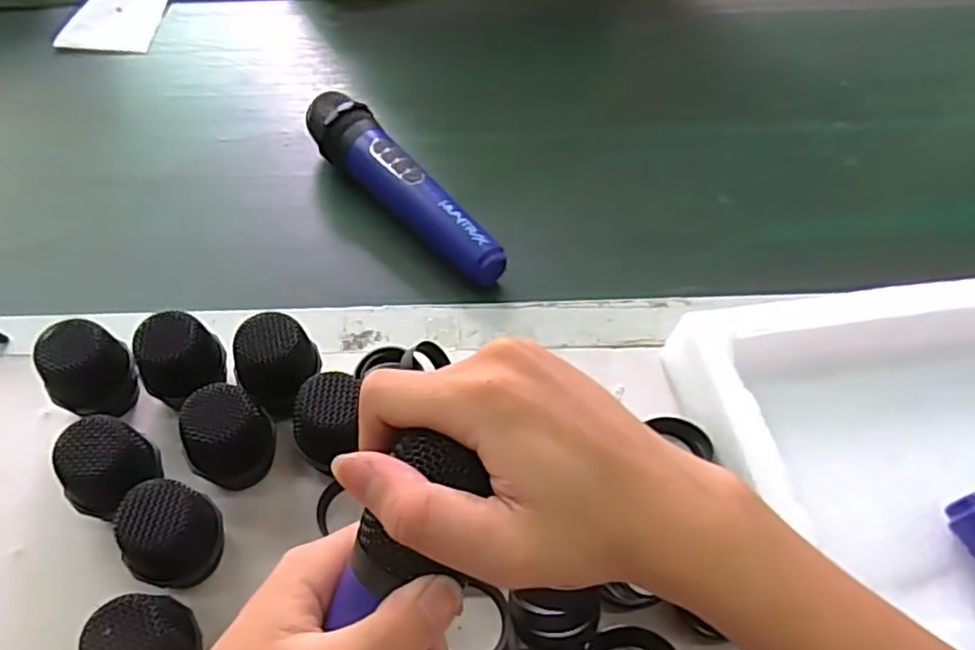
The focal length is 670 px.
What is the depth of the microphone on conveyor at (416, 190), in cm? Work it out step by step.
Edge pixels: (313, 98), (494, 287)
True span ≈ 19.0 cm
Span in the image = √((494 - 313)² + (287 - 98)²) = 262 px
Distance = focal length × true span / span in the image = 670 × 19.0 / 262 = 48.6 cm
